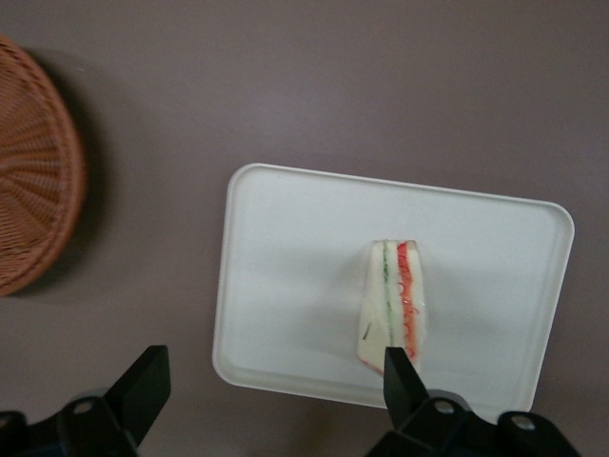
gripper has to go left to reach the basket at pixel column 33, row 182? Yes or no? Yes.
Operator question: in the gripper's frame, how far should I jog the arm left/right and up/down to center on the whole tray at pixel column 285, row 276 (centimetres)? Left 1.1 cm, then down 4.2 cm.
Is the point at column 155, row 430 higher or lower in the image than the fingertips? Lower.
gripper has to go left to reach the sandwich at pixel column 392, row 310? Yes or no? No.
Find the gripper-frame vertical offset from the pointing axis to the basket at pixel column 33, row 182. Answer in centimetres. Up 6.7 cm.
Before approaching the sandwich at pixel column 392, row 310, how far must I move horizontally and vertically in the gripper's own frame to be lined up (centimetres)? Right 10.0 cm, then down 6.0 cm.
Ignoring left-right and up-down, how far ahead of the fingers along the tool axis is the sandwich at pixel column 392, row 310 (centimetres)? 20.3 cm.
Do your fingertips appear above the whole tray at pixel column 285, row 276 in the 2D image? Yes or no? No.
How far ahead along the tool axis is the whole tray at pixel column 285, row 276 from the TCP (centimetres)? 26.3 cm.
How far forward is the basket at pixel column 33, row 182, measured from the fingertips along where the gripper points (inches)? 10.7 in.
